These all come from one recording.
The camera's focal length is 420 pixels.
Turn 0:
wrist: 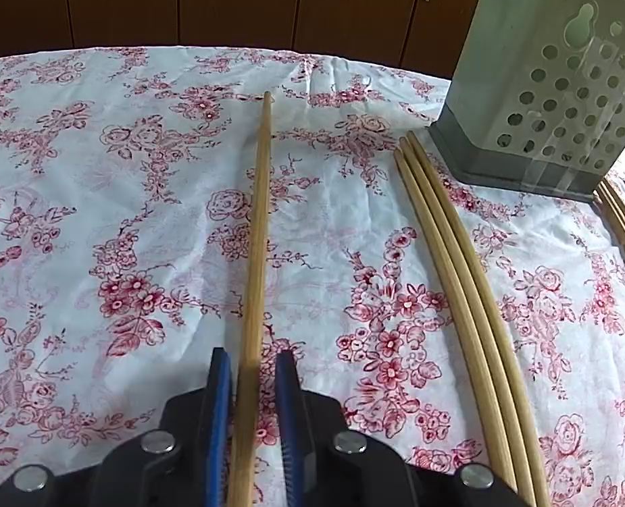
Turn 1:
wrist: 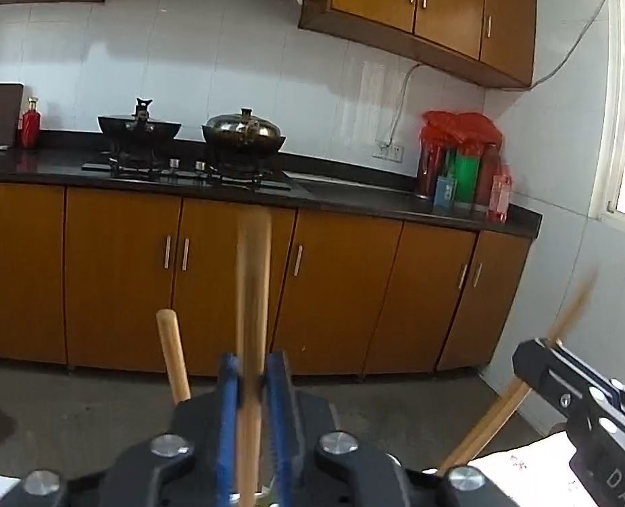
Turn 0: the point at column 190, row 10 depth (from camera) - 1.112 m
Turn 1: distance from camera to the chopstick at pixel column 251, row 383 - 0.106 m
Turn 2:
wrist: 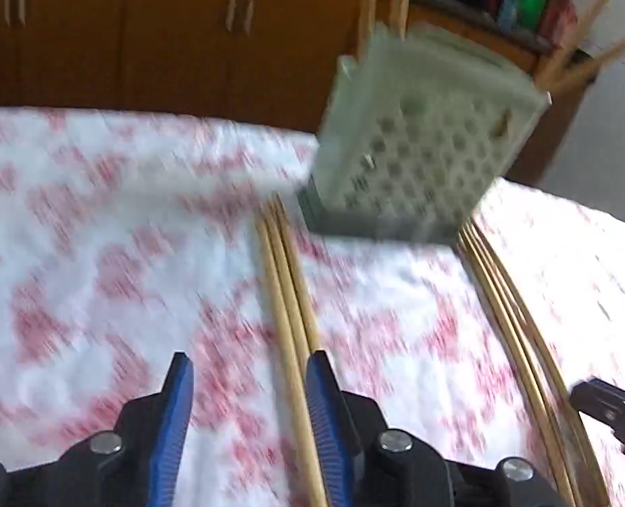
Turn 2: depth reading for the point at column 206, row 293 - 0.217 m
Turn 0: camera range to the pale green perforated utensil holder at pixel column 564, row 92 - 0.179 m
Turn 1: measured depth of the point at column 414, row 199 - 1.863 m
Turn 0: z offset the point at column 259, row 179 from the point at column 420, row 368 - 0.046 m
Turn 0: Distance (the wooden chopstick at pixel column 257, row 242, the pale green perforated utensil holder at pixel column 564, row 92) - 0.178 m
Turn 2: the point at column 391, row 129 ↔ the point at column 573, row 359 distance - 0.224 m
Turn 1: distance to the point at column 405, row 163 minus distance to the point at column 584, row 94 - 0.615 m
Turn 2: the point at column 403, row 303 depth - 0.258 m
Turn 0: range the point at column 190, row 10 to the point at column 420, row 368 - 1.331 m
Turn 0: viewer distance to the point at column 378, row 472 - 0.068 m
